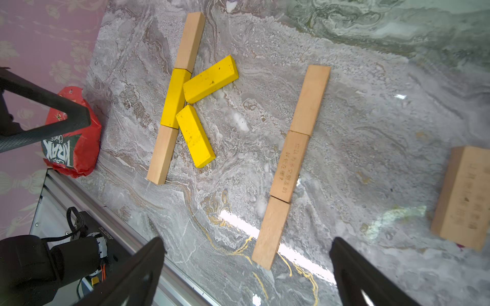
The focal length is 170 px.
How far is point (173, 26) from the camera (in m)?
0.32
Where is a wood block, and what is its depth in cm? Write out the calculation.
Location: (317, 75)
Endpoints: (299, 95), (320, 101)
Apparent span = sqrt((320 - 299)^2 + (101 - 95)^2) = 22 px
Physical span ≈ 2.4 cm
Depth = focal length * physical span / apparent span = 170 * 2.4 / 22 = 18.5 cm
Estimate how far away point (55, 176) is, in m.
0.45
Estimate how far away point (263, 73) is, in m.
0.24
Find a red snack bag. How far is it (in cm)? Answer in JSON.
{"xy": [70, 150], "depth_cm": 34.1}
